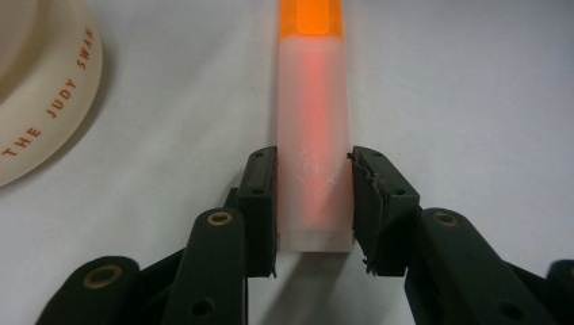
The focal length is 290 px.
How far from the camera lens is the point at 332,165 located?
8.4 cm

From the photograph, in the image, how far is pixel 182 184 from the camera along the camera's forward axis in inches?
4.38

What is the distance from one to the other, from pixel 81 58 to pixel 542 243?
0.176m

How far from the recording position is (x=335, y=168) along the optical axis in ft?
0.275

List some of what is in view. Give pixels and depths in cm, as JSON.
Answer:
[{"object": "orange cap", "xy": [312, 18], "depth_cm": 10.1}]

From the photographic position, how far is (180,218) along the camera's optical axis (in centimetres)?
10.7

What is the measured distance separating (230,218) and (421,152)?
0.269 feet

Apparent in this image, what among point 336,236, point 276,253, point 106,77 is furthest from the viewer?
point 106,77

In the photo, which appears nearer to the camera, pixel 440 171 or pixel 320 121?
pixel 320 121

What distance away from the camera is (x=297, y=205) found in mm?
82

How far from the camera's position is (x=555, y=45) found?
0.427 feet

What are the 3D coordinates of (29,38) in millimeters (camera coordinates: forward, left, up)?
(87, 77, 37)

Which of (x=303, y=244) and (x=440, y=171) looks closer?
(x=303, y=244)

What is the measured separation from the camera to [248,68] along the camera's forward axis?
12.8 centimetres

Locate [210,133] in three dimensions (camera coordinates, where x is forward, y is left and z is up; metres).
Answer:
(0.118, 0.031, 0.012)

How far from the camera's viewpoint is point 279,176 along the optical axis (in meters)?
0.087

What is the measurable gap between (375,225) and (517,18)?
13.4 centimetres

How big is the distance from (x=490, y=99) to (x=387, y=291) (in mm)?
90
